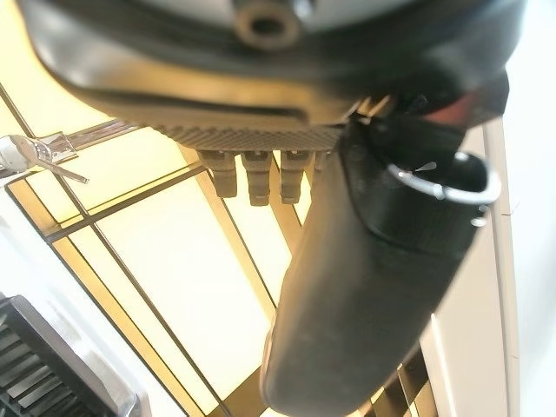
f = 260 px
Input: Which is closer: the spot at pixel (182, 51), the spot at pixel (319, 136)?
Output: the spot at pixel (182, 51)
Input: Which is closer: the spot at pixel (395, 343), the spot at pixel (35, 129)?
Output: the spot at pixel (395, 343)
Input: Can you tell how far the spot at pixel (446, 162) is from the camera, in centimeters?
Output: 5.3cm
